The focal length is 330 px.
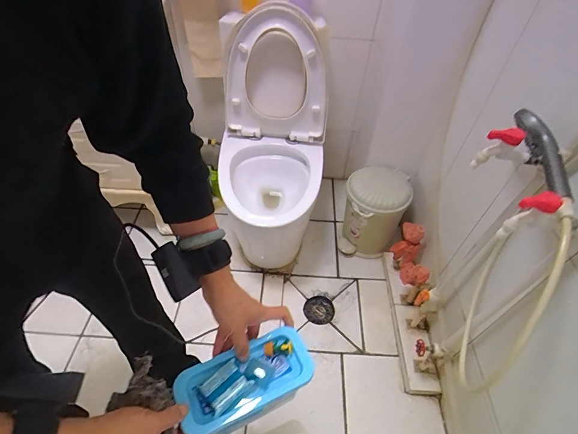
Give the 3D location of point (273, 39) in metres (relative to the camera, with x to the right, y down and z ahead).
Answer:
(-0.051, -0.565, 1.068)

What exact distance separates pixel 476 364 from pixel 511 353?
0.403ft

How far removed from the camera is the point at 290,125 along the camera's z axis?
1266mm

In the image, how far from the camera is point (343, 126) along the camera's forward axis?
5.235 ft

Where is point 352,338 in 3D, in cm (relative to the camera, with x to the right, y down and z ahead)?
(22.8, 43.2, 119.3)

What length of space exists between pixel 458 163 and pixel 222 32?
90.4 cm

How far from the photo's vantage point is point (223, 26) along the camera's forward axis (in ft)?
3.620

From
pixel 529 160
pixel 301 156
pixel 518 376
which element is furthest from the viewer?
pixel 301 156

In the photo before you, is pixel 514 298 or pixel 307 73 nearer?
pixel 514 298

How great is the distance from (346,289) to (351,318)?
0.111 meters

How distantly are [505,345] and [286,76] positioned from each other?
1006 mm

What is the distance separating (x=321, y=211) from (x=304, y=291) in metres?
0.581

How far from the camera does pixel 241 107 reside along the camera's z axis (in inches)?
50.59

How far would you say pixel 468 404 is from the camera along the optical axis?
0.889 metres

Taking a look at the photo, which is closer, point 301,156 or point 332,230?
point 301,156

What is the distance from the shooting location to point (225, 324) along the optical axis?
447 millimetres

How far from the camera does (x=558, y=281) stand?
0.629 meters

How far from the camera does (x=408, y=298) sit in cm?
123.7

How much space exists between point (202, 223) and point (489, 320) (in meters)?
0.771

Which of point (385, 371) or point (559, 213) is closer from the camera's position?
point (559, 213)

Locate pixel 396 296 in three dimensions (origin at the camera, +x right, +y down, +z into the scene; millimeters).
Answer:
(413, 305, 1279)

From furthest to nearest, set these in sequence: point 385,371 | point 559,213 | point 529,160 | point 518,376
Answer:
point 385,371 → point 518,376 → point 529,160 → point 559,213

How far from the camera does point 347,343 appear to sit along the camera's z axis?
46.66 inches
